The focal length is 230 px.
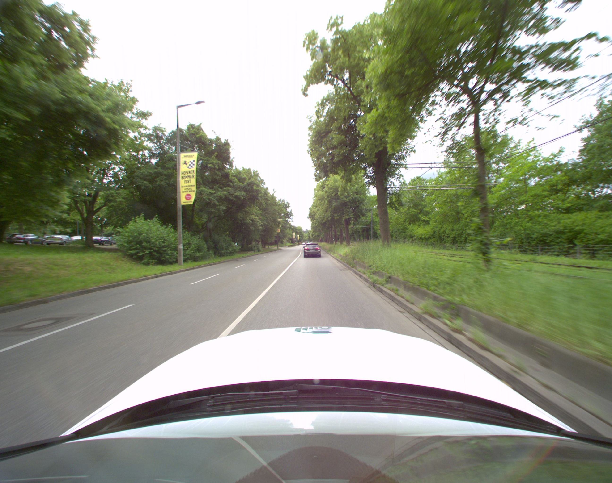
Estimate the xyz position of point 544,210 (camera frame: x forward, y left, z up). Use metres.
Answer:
(19.34, -19.81, 2.48)

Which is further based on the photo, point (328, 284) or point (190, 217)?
point (190, 217)

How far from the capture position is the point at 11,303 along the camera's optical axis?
20.2 ft

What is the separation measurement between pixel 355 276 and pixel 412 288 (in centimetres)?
420

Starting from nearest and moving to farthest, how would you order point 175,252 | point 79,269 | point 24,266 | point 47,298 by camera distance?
1. point 47,298
2. point 24,266
3. point 79,269
4. point 175,252

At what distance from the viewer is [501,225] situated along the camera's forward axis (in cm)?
2688

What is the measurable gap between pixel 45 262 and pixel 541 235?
104 ft

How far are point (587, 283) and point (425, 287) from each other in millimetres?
2621

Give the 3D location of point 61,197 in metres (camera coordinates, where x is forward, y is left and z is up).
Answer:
(8.32, 9.05, 1.53)

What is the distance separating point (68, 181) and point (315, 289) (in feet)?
32.3

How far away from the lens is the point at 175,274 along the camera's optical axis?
13.1m

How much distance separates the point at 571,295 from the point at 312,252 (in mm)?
19417

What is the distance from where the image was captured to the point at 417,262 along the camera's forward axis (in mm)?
6957

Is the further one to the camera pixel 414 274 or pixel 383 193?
pixel 383 193

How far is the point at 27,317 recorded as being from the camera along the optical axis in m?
5.28

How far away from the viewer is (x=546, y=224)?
18.0 metres

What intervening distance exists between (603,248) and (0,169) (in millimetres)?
31077

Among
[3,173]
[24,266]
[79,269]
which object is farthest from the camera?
[79,269]

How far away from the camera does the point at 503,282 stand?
4.16m

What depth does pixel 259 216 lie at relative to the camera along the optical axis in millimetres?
36832

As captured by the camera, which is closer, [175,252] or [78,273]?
[78,273]

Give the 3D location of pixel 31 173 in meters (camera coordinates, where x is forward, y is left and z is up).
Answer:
(7.72, 9.39, 2.22)

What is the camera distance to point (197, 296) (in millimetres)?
6577
